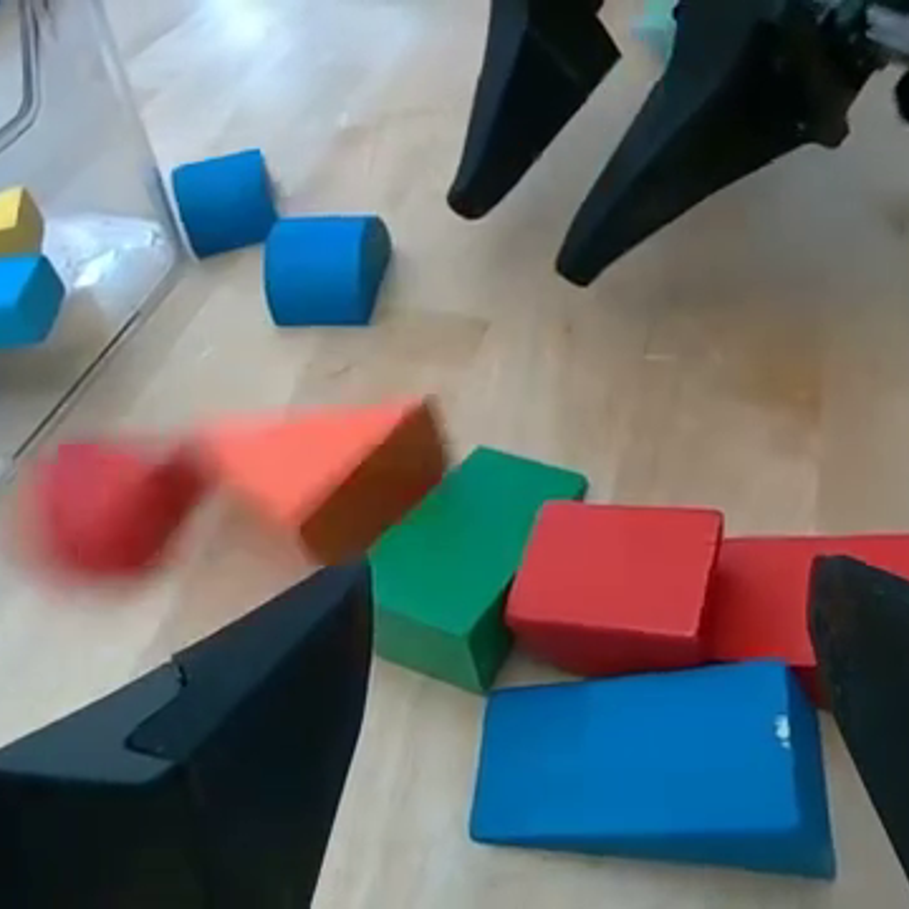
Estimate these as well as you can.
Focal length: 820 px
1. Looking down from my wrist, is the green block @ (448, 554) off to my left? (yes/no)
Yes
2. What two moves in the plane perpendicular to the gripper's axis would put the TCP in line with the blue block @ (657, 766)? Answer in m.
Right: 0.015 meters, down: 0.039 meters
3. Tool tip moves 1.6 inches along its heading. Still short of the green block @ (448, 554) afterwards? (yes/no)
Yes
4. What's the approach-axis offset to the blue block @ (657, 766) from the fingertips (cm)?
Approx. 1.5 centimeters
